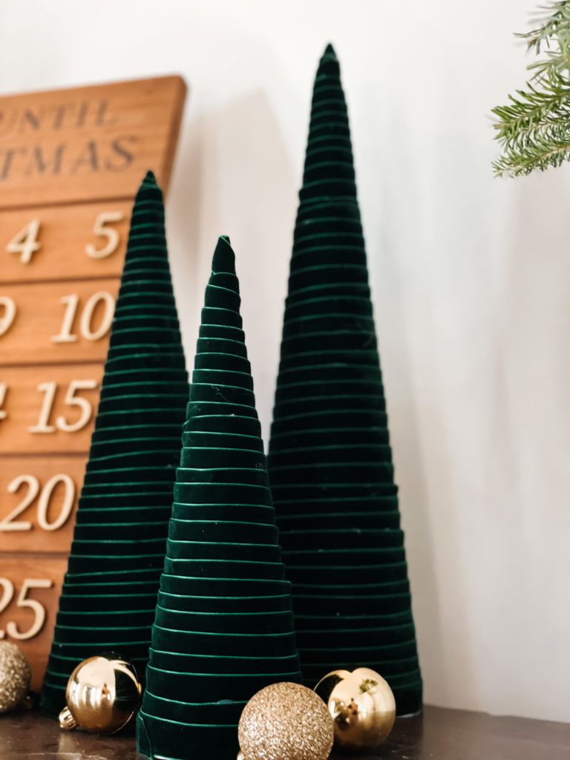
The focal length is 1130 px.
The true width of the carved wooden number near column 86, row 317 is 1.6in.
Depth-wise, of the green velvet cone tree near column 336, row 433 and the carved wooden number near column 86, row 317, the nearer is the green velvet cone tree.
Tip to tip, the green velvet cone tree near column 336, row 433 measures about 16.9in.
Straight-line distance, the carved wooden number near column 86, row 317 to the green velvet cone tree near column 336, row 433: 9.5in.
